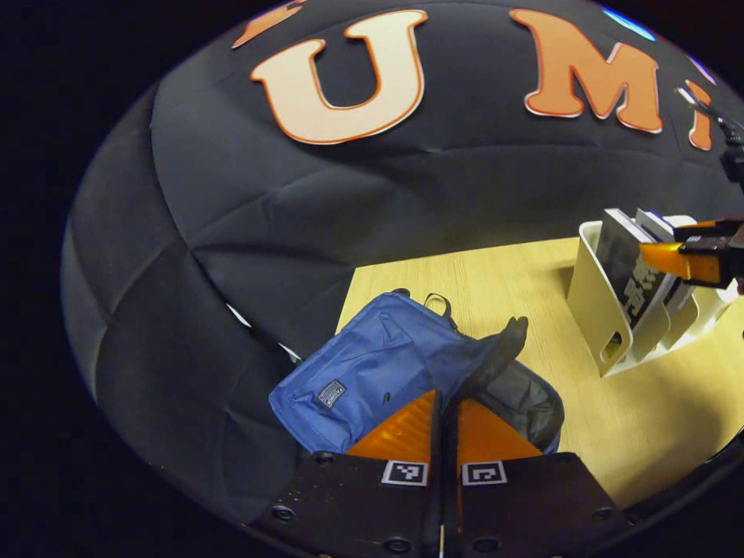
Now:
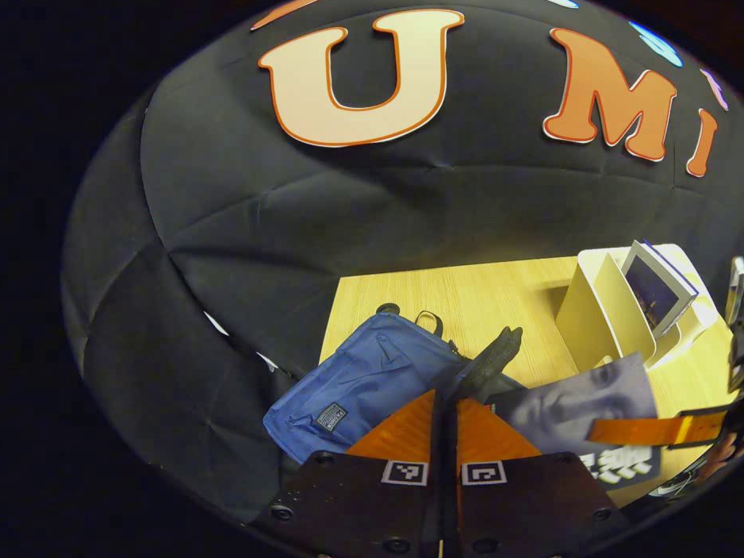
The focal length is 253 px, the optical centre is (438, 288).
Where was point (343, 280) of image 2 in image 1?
[358, 270]
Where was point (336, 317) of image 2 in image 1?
[350, 305]
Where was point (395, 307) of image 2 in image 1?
[405, 291]
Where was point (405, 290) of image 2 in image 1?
[417, 276]
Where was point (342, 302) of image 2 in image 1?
[356, 291]
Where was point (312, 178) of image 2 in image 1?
[316, 174]
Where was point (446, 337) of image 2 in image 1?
[453, 318]
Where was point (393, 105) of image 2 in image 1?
[378, 101]
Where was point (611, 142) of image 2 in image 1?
[601, 114]
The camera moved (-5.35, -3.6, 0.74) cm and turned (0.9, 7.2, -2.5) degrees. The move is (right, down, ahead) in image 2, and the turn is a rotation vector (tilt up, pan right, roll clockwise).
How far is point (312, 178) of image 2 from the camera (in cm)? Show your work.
Same point in image 1: (316, 174)
Lens distortion: too large to triangulate
Depth by eye ≈ 38.4 cm
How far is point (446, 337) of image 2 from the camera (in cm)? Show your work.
Same point in image 1: (453, 318)
Lens distortion: too large to triangulate
Depth by eye ≈ 53.3 cm
